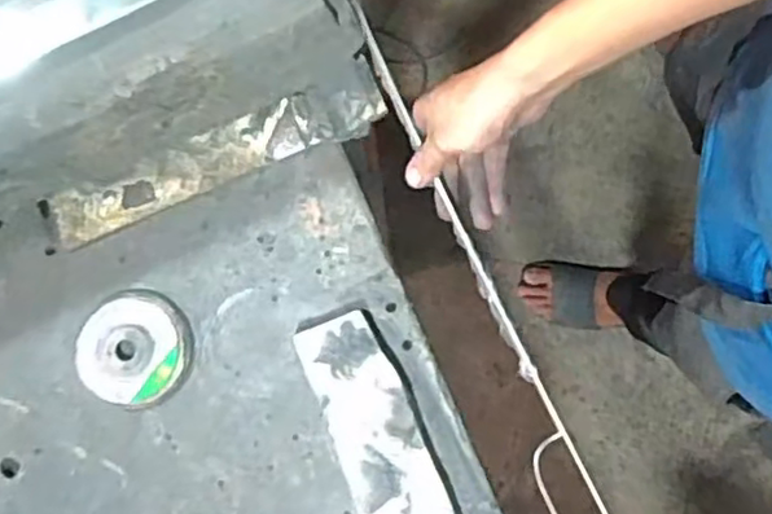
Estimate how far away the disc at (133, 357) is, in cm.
58.8
